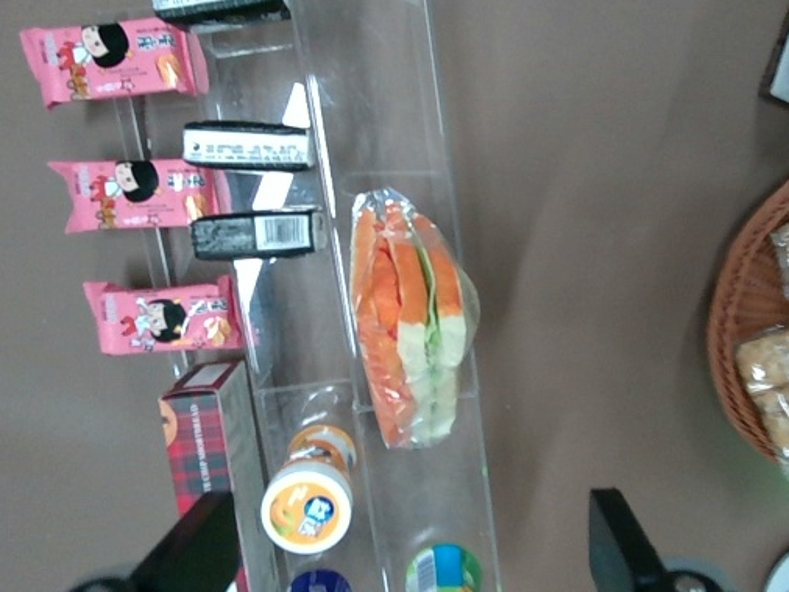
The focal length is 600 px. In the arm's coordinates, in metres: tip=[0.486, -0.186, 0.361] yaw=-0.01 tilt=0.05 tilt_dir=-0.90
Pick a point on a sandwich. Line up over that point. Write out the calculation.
Sandwich: at (406, 320)
Spot straight below the gripper: (427, 355)
Error right in the image: about -0.008 m
Error up in the image: about 0.021 m
Image right, in the arm's axes = (cos(yaw), sin(yaw)) = (cos(-0.01), sin(-0.01)) = (1.000, -0.010)
Image up, in the arm's axes = (-sin(yaw), cos(yaw)) = (0.010, 1.000)
Move = error right * image right + error up * image up = -0.008 * (1.000, -0.010) + 0.021 * (0.010, 1.000) = (-0.008, 0.021) m
New position = tip + move = (0.486, -0.186) + (-0.008, 0.021) = (0.478, -0.165) m
Length of the move = sqrt((-0.008)^2 + 0.021^2) = 0.022 m
Lined up before the move (within 0.02 m)? 0.022 >= 0.02, so no
